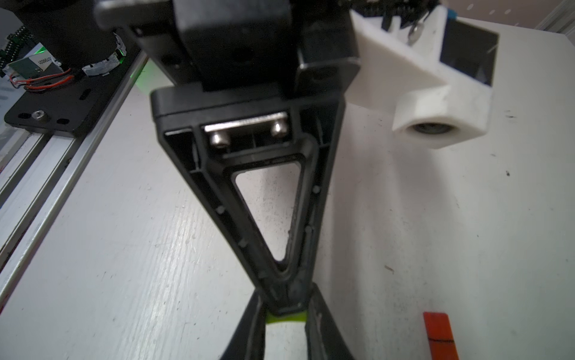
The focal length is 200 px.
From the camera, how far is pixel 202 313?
150 mm

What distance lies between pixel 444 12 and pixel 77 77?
0.32 metres

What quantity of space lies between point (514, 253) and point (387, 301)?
0.464 ft

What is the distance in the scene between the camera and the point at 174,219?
17.7 cm

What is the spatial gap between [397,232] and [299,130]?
16.9 centimetres

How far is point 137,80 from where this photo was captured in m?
0.24

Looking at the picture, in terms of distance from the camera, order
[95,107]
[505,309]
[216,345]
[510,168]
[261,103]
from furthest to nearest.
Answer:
1. [510,168]
2. [95,107]
3. [505,309]
4. [216,345]
5. [261,103]

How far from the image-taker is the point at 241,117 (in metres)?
0.07

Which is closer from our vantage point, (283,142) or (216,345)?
(283,142)

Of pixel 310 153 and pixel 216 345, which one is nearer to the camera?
pixel 310 153

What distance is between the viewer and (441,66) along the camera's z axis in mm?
82

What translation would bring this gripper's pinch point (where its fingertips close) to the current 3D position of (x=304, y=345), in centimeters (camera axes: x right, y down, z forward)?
(1.3, 6.3, 5.2)

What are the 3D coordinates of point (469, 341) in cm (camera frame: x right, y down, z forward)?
(14.5, 12.0, 15.8)

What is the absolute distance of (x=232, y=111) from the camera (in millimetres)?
67

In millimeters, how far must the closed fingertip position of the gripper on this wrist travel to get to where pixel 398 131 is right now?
92

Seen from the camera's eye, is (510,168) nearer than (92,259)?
No

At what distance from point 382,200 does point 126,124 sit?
275 millimetres

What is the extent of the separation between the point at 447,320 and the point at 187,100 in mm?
221

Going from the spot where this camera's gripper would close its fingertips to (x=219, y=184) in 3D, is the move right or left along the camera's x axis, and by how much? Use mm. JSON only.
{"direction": "left", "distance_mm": 25}

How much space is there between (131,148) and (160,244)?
0.329 feet

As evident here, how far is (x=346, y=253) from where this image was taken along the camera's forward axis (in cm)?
17.8

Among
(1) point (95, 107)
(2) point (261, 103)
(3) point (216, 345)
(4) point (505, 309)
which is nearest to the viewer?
(2) point (261, 103)

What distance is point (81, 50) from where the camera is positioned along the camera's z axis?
204 mm

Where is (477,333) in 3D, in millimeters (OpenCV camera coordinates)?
(153, 116, 161)

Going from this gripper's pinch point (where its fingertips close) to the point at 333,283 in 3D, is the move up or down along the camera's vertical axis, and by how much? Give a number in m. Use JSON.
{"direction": "down", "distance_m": 0.030}

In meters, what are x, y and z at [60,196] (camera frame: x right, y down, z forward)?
(-0.197, 0.015, 0.177)

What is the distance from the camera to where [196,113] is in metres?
0.07
